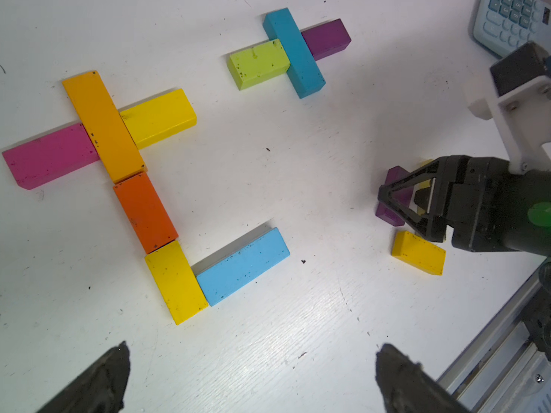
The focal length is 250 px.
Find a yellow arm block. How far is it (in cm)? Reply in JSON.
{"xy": [159, 118], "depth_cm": 22.7}
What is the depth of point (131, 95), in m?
0.24
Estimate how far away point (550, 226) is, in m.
0.17
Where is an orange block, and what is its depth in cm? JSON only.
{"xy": [146, 211], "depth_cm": 21.4}
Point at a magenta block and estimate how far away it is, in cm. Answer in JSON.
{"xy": [50, 155], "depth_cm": 20.1}
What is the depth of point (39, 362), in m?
0.19
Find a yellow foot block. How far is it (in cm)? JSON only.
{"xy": [177, 281], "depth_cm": 21.2}
